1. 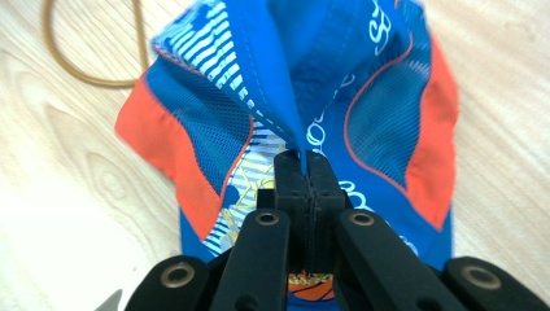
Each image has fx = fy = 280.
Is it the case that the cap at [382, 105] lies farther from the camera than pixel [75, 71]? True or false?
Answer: false
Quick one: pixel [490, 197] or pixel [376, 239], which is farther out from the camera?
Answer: pixel [490, 197]
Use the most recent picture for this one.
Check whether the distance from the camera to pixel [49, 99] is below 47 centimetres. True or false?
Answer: true
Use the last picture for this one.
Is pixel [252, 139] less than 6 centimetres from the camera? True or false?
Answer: false
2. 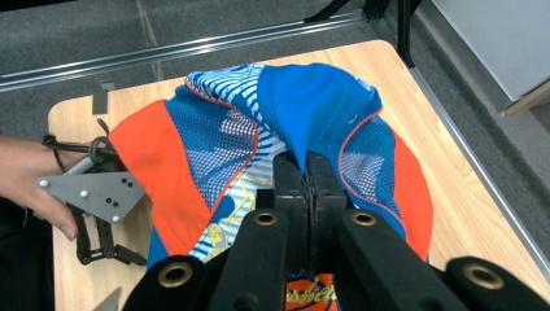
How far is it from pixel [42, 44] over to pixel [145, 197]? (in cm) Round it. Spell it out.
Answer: one hundred twenty-seven centimetres
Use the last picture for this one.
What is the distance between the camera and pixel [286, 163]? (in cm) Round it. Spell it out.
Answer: ten centimetres
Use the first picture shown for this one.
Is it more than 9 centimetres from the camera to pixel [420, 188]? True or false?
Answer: true
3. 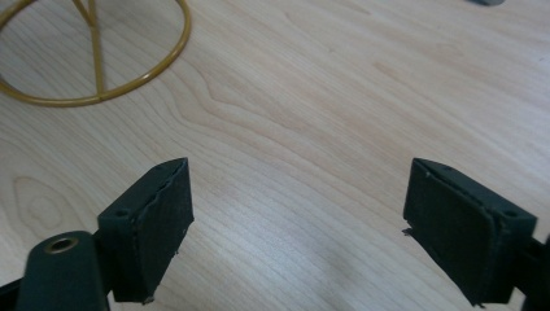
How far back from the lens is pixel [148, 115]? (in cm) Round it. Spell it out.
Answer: nineteen centimetres
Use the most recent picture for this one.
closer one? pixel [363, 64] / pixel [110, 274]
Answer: pixel [110, 274]
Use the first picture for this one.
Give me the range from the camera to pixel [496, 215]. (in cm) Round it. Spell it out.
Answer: seventeen centimetres
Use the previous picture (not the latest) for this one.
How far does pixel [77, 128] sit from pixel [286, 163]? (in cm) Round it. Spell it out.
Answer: forty-two centimetres
